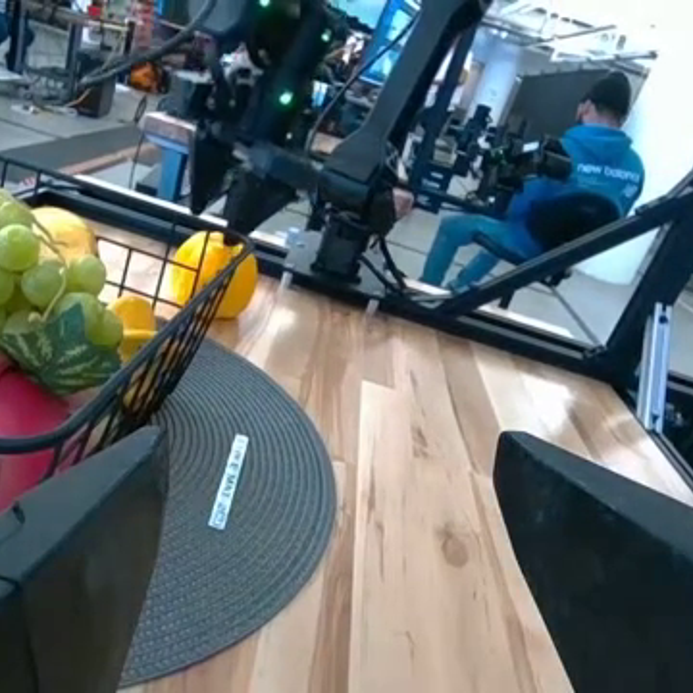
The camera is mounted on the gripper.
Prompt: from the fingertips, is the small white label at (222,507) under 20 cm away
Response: No.

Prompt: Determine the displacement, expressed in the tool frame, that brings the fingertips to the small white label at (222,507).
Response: Left 5.0 cm, then down 15.7 cm, then forward 21.9 cm.

